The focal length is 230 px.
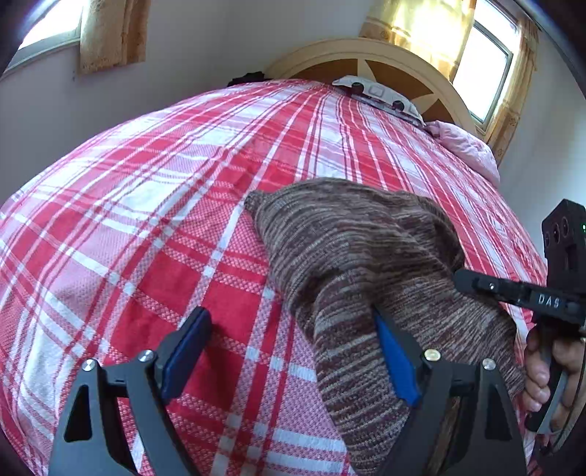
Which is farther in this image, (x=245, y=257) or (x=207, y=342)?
(x=245, y=257)

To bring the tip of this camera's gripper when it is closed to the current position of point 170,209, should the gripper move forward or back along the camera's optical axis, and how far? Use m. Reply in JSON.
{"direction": "forward", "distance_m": 0.029}

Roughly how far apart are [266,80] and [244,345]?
180.0 cm

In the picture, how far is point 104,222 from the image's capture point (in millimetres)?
134

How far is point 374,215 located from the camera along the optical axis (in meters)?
0.134

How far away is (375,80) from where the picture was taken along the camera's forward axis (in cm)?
121.0

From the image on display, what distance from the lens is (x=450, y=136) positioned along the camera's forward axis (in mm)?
970

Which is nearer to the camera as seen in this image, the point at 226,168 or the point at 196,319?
the point at 196,319

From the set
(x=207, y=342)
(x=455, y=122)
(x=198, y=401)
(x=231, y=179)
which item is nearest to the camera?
(x=198, y=401)

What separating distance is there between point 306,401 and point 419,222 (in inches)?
5.86

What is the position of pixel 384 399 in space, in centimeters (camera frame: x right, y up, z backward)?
(4.2, -6.4, -7.5)

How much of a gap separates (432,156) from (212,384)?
34.36 inches

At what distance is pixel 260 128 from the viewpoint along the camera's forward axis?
1.086ft

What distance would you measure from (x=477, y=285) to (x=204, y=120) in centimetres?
42.9

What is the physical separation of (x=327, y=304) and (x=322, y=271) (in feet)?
0.051

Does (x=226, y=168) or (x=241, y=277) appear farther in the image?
(x=226, y=168)

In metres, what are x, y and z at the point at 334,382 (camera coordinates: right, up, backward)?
(0.021, -0.059, -0.086)

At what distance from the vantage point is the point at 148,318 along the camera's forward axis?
0.105m

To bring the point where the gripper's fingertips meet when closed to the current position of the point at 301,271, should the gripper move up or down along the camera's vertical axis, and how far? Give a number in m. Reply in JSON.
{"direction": "up", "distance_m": 0.024}

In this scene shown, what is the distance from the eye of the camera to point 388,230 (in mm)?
124

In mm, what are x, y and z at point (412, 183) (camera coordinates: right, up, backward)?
(224, 119, -340)

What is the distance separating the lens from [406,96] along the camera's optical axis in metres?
1.217

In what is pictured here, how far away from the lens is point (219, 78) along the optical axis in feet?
4.719

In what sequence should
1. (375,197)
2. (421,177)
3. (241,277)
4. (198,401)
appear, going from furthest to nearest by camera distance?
(421,177), (375,197), (241,277), (198,401)

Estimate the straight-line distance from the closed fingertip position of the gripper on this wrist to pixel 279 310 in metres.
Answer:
0.004

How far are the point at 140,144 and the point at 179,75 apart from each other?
140.9cm

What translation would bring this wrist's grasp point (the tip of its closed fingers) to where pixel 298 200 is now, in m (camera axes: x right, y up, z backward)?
(0.007, 0.064, -0.002)
